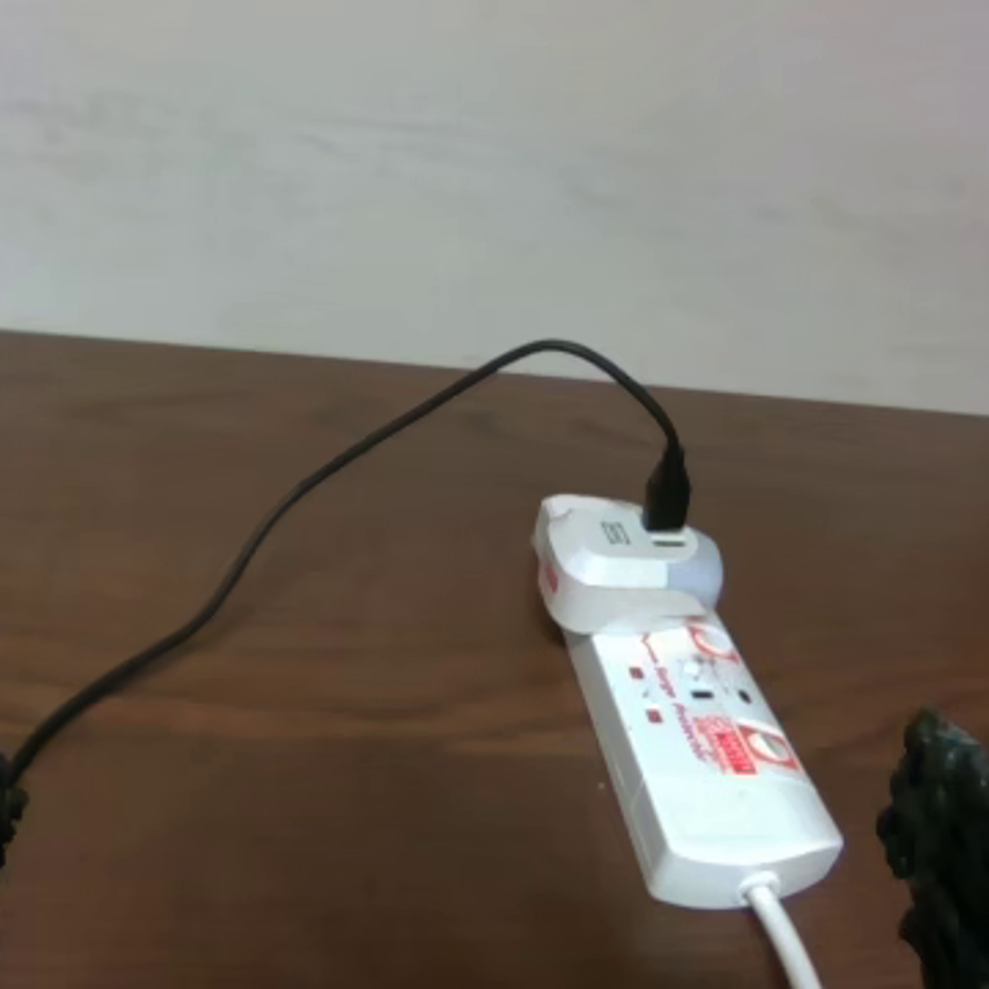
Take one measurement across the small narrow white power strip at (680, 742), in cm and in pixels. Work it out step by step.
Real size ≈ 6.4 cm
Edge pixels: (610, 773), (767, 705)
Apparent size = √((767 - 610)² + (773 - 705)²) = 171 px
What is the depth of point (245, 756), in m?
0.31
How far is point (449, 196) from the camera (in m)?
0.57
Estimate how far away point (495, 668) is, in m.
0.36
